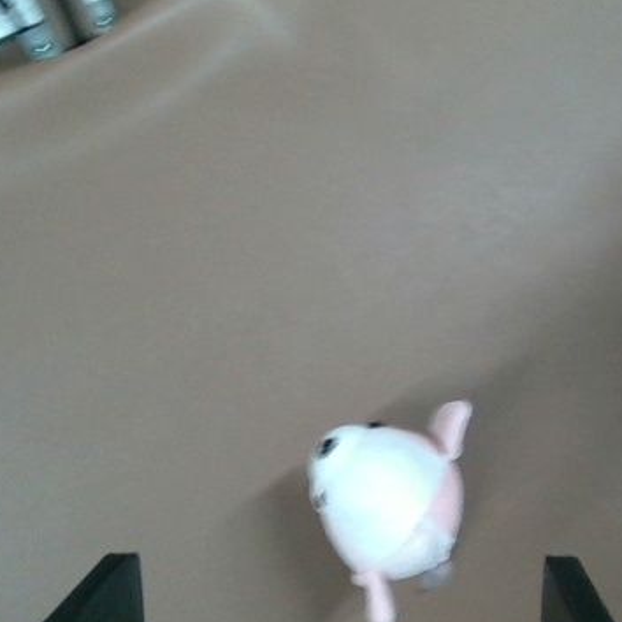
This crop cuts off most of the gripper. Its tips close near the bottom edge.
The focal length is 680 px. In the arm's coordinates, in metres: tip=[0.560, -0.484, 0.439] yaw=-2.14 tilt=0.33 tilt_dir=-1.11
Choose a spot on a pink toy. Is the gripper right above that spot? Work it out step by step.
Pink toy: at (387, 485)
Going straight down, the gripper lands at: (288, 510)
Error right in the image: about 0.066 m
Error up in the image: about 0.022 m
Image right, in the arm's axes = (cos(yaw), sin(yaw)) = (cos(-2.14), sin(-2.14)) = (-0.539, -0.842)
Image up, in the arm's axes = (-sin(yaw), cos(yaw)) = (0.842, -0.539)
Move = error right * image right + error up * image up = 0.066 * (-0.539, -0.842) + 0.022 * (0.842, -0.539) = (-0.017, -0.067) m
Target = tip + move = (0.560, -0.484) + (-0.017, -0.067) = (0.543, -0.551) m
Length of the move = sqrt((-0.017)^2 + (-0.067)^2) = 0.069 m
Lined up (within 0.02 m)? 0.069 >= 0.02, so no
